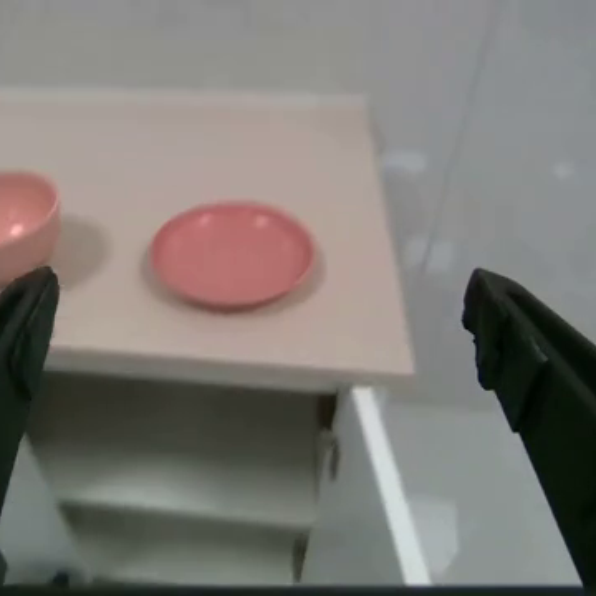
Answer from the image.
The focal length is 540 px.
The real width of the pink plate is roughly 16.8 cm.
In this image, the depth of the pink plate is roughly 59.5 cm.
